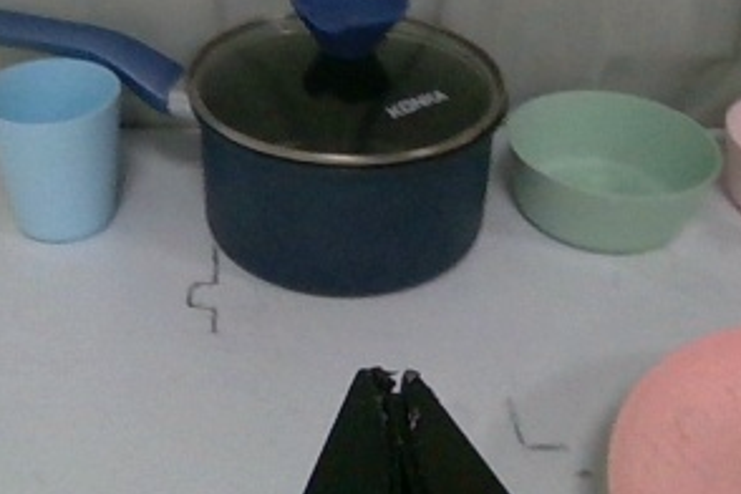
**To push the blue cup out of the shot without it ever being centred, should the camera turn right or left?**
right

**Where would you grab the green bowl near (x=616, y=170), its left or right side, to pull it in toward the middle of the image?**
left

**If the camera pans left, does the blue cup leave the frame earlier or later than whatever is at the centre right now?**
later

